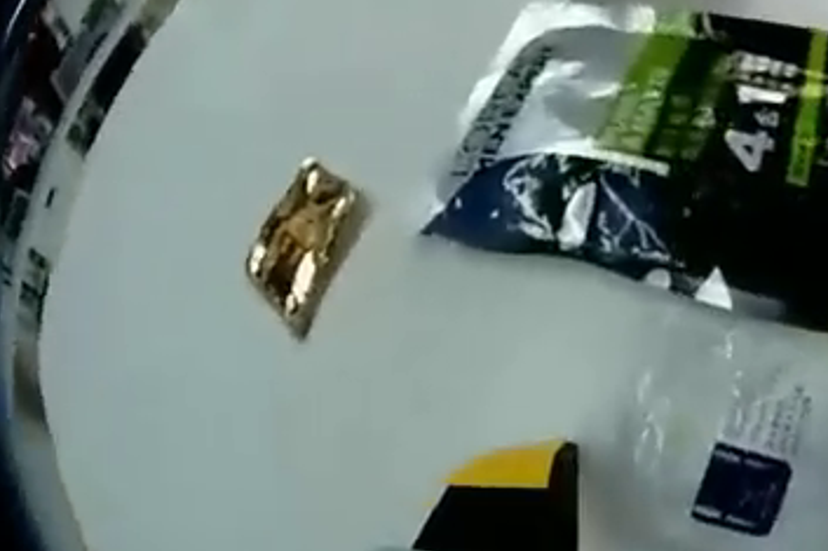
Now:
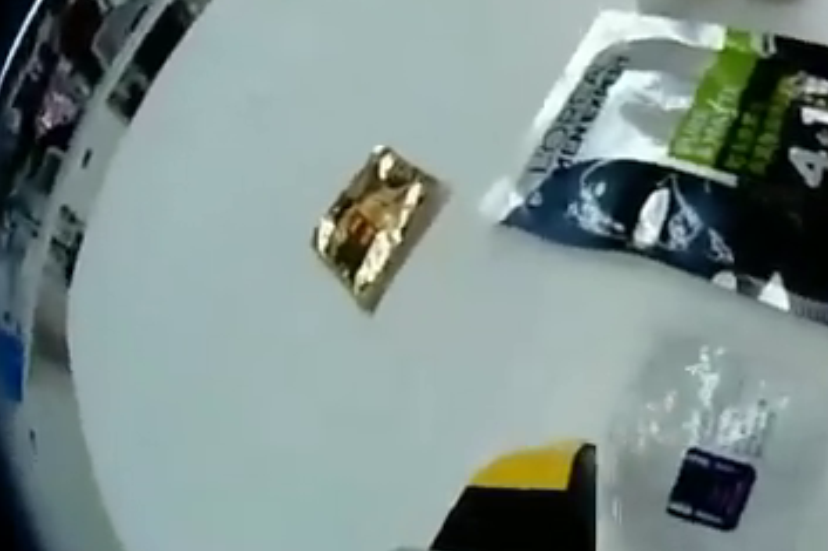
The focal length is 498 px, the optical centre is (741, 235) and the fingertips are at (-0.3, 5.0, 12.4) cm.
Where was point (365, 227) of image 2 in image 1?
[294, 247]
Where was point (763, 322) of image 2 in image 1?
[708, 322]
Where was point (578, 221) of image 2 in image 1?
[501, 224]
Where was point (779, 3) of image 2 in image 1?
out of view
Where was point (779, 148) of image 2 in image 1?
[715, 131]
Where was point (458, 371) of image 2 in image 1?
[388, 394]
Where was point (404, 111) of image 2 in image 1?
[332, 122]
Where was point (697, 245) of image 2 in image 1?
[627, 241]
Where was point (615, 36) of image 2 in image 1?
[541, 26]
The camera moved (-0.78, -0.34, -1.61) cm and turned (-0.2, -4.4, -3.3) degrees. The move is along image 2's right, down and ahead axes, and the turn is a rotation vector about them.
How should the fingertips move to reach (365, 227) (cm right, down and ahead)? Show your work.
Same point in image 1: (294, 247)
Lens distortion: too large to triangulate
Depth ≈ 17.3 cm
Right of the camera ≈ -16.6 cm
Down from the camera ≈ -0.4 cm
From the fingertips = (right, down, depth) − fingertips = (-16.6, -0.4, 17.3) − (-0.3, 5.0, 12.4) = (-16.3, -5.4, 4.9) cm
Between the fingers? no
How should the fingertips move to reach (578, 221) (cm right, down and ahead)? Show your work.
Same point in image 1: (501, 224)
Lens distortion: too large to triangulate
Depth ≈ 16.9 cm
Right of the camera ≈ -5.8 cm
Down from the camera ≈ -0.5 cm
From the fingertips = (right, down, depth) − fingertips = (-5.8, -0.5, 16.9) − (-0.3, 5.0, 12.4) = (-5.5, -5.5, 4.5) cm
Between the fingers? no
